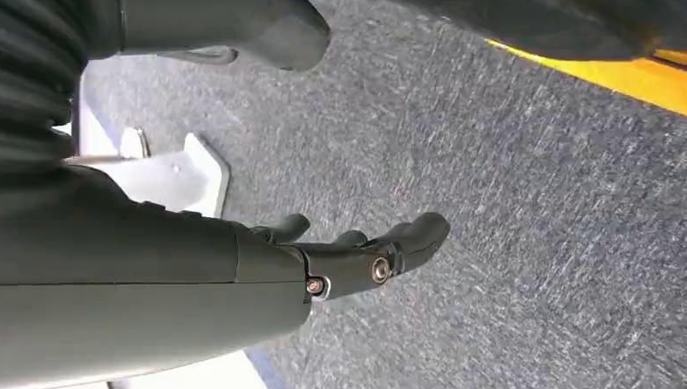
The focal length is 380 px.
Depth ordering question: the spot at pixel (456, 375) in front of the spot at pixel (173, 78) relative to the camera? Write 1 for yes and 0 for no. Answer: 1
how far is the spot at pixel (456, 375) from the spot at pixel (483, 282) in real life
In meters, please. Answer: 0.251 m
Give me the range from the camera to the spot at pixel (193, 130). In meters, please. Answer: 1.501 m
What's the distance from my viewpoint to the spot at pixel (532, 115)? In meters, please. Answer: 0.687 m
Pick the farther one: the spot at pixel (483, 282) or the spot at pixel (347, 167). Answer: the spot at pixel (347, 167)
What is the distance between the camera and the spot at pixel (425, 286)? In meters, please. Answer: 0.892 m
